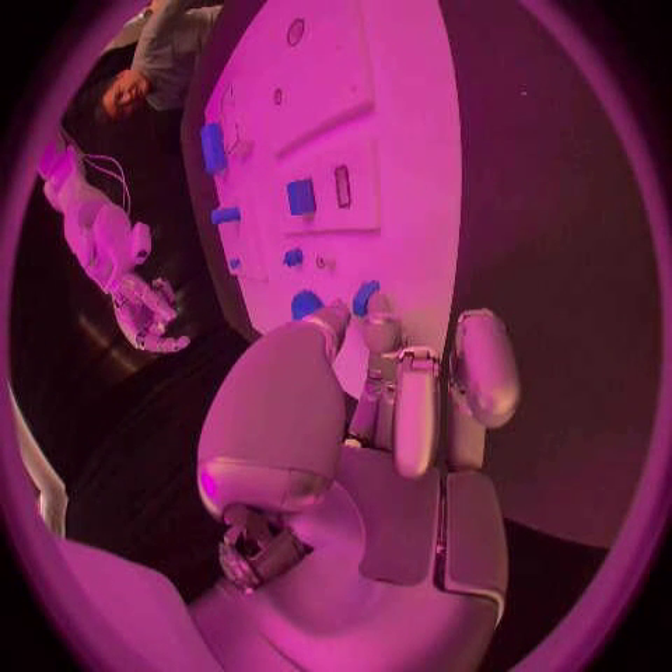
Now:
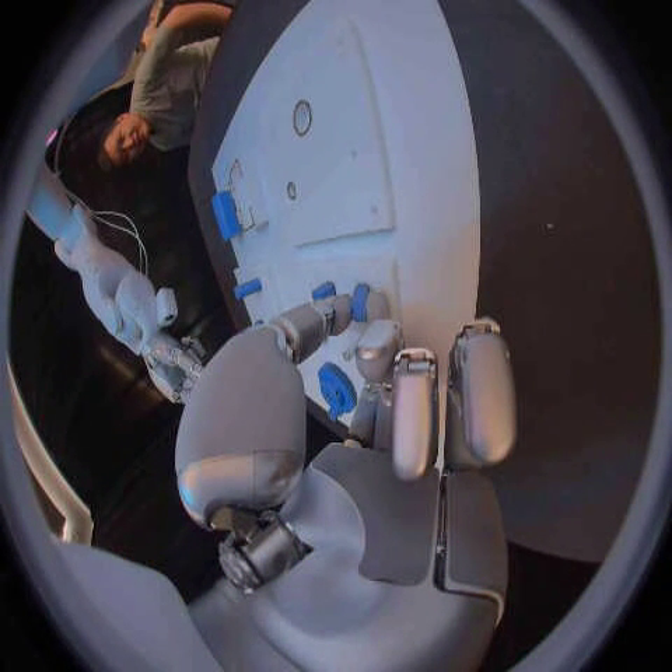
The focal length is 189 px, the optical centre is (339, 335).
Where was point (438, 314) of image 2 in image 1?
[421, 185]
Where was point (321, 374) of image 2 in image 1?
[294, 300]
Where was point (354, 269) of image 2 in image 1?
[333, 154]
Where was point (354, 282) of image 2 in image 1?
[333, 167]
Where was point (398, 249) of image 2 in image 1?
[377, 126]
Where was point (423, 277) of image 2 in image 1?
[403, 148]
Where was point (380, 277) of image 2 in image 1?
[358, 155]
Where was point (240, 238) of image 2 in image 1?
[224, 172]
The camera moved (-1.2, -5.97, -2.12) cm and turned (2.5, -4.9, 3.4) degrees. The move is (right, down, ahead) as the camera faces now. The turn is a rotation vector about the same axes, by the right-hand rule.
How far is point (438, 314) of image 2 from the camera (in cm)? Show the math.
In image 1: (421, 185)
Lens distortion: too large to triangulate
Depth ≈ 11.3 cm
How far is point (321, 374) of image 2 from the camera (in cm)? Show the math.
In image 1: (294, 300)
Lens distortion: too large to triangulate
Depth ≈ 23.9 cm
